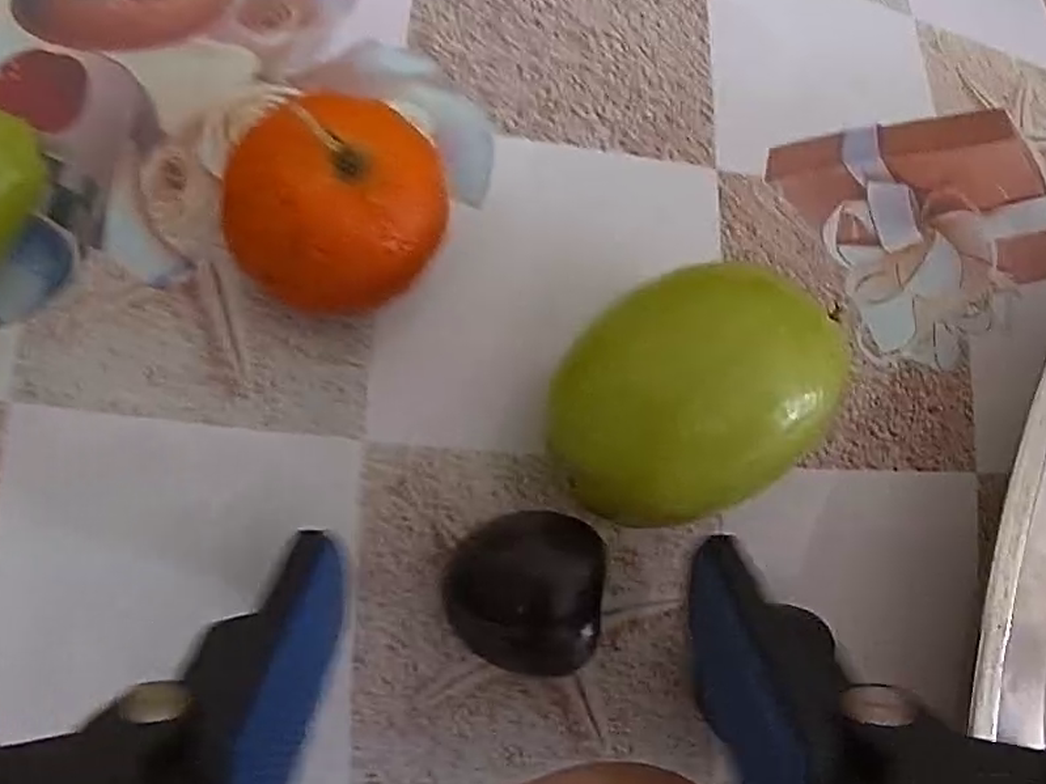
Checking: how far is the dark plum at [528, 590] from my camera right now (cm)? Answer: 11.6 cm.
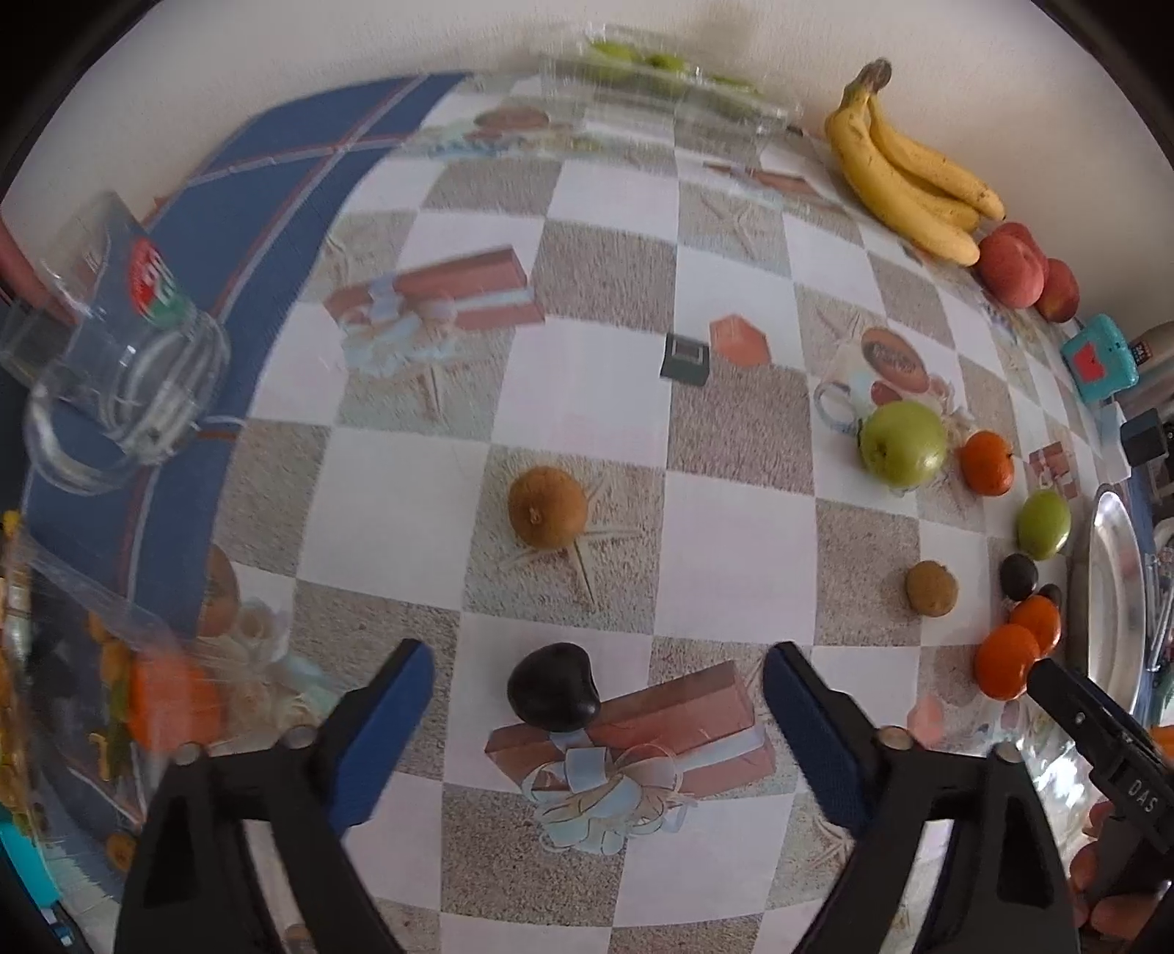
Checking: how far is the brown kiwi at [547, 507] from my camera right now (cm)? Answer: 13.6 cm.
